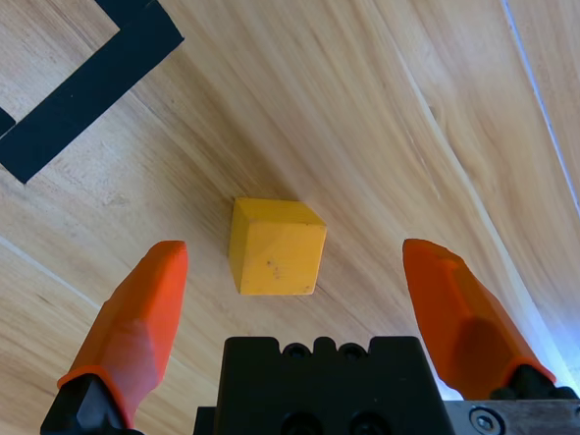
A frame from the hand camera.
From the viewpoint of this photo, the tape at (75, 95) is 6.8 in away.
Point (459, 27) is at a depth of 8.7 in.
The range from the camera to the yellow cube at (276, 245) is 7.4 in.
